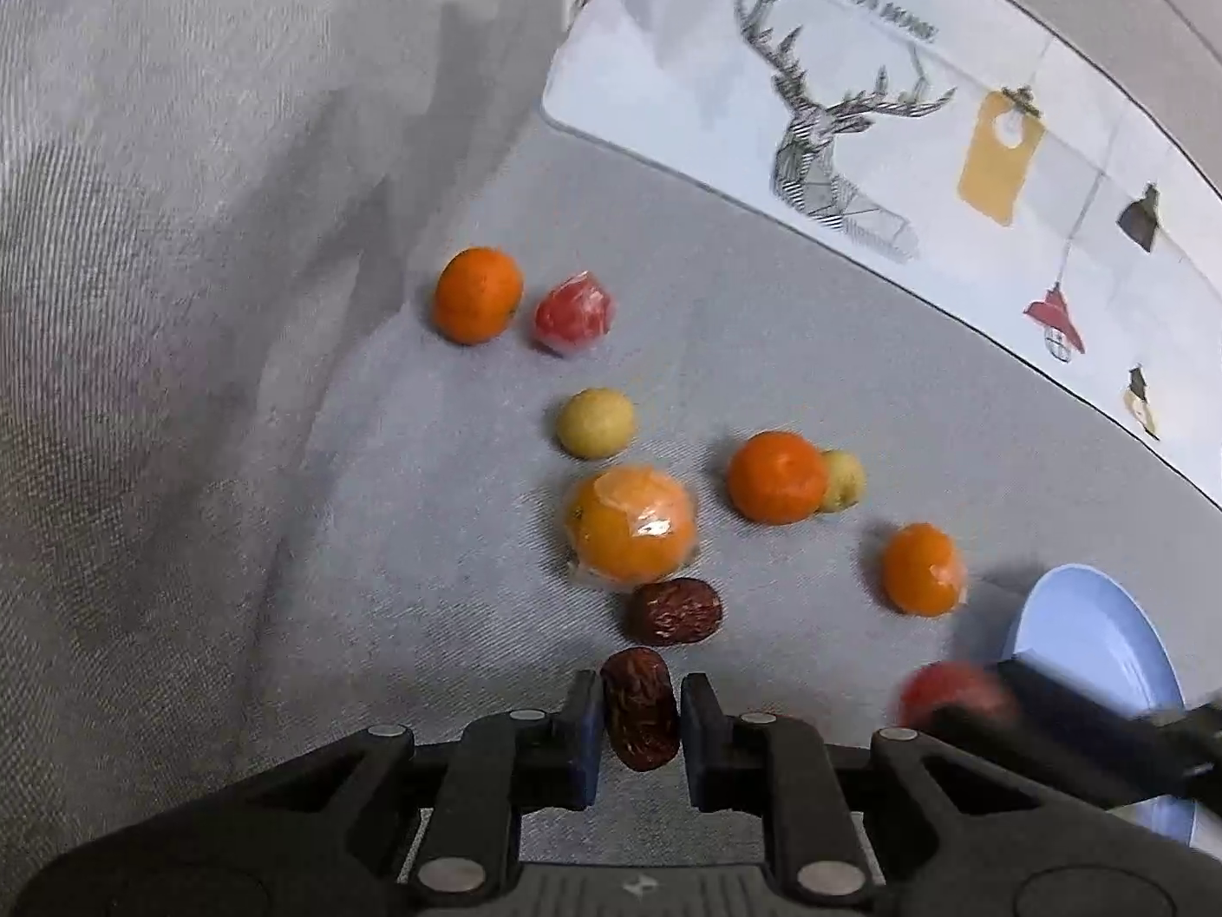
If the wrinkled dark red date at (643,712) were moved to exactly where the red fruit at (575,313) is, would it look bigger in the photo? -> no
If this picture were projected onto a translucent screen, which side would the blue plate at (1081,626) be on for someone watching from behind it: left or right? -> left
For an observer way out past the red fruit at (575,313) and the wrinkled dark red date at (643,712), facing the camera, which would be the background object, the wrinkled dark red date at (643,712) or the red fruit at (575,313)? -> the wrinkled dark red date
